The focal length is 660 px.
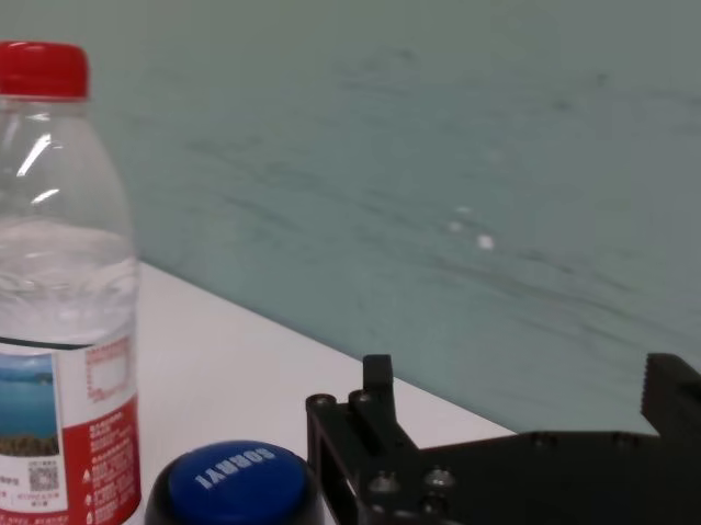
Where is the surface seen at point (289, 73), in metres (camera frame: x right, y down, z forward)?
(-0.050, -0.155, 0.551)

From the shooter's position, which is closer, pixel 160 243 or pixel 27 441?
pixel 27 441

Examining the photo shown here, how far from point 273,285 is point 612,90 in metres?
0.35

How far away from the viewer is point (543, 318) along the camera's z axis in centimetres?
42.8

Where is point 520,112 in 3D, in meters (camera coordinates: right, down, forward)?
(0.105, -0.093, 0.411)

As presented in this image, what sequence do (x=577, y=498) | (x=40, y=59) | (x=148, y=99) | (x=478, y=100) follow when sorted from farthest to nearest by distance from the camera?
(x=148, y=99) → (x=478, y=100) → (x=40, y=59) → (x=577, y=498)

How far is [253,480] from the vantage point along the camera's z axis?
0.32 metres

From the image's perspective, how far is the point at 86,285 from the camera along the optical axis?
24.4cm

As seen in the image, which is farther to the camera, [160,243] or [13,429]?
[160,243]

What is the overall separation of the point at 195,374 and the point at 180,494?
0.21m

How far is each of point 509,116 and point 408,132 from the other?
82 millimetres

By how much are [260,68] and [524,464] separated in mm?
517

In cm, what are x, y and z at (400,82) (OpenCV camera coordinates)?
(3.6, -12.7, 47.2)

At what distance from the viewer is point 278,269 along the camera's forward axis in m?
0.61

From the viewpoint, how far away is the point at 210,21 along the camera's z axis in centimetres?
61.4

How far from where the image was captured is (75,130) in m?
0.25

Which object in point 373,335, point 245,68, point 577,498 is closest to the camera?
point 577,498

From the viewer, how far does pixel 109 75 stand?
2.515 feet

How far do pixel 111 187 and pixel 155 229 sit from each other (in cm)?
52.1

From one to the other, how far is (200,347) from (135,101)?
0.33m

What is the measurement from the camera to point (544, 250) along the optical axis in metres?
0.42

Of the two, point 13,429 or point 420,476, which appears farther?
point 13,429

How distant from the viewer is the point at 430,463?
11.2 cm
